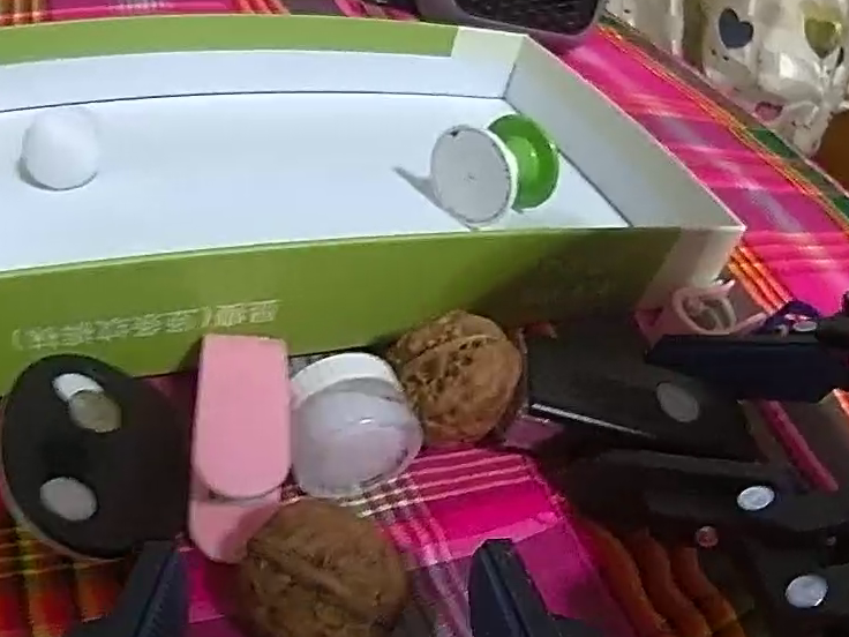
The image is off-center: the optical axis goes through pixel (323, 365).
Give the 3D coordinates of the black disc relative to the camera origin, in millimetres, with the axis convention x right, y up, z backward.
(-46, -14, -123)
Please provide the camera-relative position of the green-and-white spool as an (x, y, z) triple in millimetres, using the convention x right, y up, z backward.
(53, 65, -215)
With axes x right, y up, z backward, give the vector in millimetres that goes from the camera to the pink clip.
(-16, -12, -128)
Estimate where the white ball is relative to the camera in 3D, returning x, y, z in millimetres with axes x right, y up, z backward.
(-79, 68, -191)
